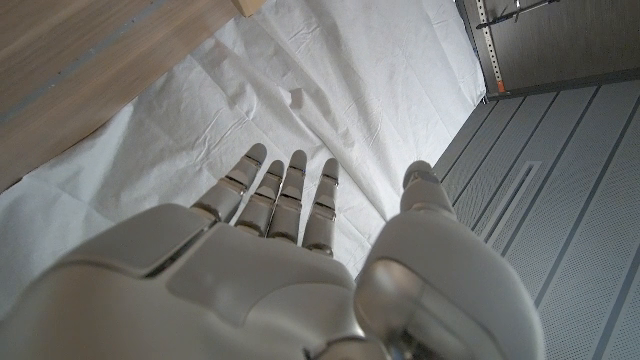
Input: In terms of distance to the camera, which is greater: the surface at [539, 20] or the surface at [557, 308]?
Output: the surface at [539, 20]
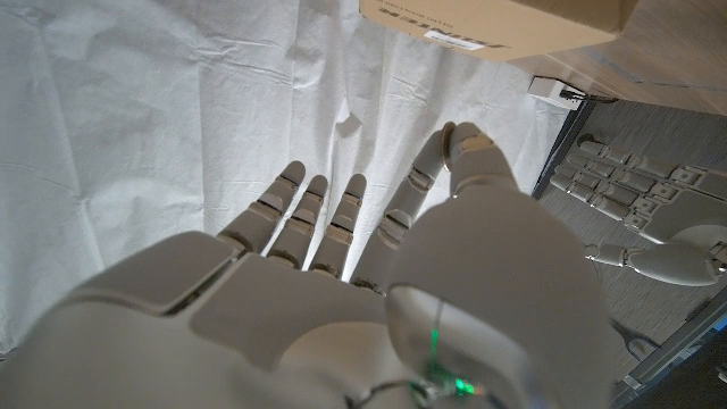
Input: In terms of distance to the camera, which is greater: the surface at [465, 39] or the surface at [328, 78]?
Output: the surface at [328, 78]
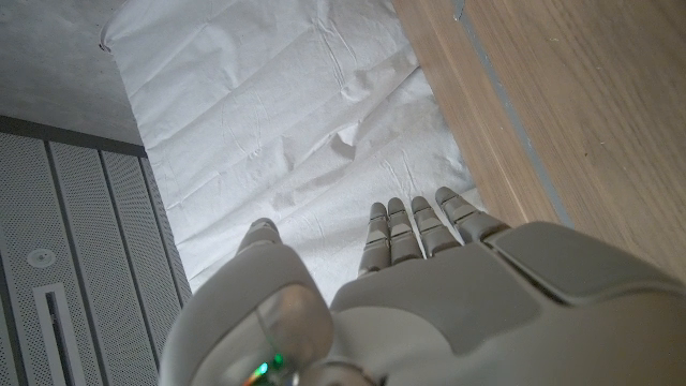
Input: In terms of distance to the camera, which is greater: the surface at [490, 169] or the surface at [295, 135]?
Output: the surface at [295, 135]
